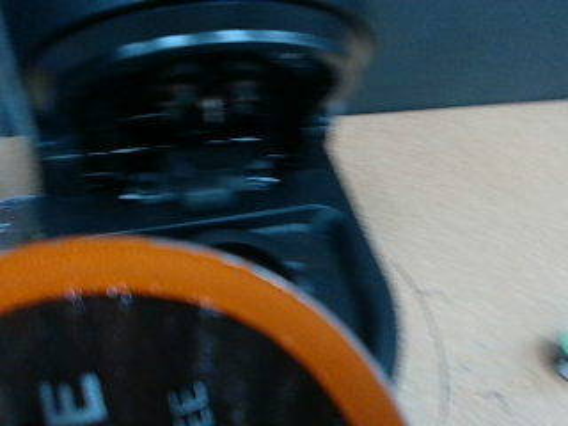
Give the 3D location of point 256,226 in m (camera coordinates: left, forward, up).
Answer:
(0.014, 0.215, -0.006)

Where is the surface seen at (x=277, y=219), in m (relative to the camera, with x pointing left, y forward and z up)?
(0.006, 0.216, -0.003)

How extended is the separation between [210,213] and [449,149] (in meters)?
0.492

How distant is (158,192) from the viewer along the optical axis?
204 millimetres

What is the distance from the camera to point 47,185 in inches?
7.74

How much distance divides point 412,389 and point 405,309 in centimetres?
7.4

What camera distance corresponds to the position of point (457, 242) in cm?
56.7

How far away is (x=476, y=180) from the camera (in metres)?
0.623

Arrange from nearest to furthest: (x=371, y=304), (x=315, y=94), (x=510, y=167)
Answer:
(x=315, y=94) → (x=371, y=304) → (x=510, y=167)

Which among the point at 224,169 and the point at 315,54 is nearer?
the point at 315,54

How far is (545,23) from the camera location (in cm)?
57.0

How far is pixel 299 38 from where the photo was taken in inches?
5.21

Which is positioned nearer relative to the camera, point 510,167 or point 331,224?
point 331,224

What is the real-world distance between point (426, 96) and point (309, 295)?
497mm

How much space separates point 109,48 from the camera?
129 millimetres

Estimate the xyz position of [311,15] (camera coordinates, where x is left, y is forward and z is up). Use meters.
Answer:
(-0.005, 0.132, 0.048)

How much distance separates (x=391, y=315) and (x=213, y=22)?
0.398 ft

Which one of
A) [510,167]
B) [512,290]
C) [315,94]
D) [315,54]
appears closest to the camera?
[315,54]

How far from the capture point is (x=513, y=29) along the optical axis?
56.4cm

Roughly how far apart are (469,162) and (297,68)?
51.9 cm

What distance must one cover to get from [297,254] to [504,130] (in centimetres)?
54.7

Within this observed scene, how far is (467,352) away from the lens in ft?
1.633
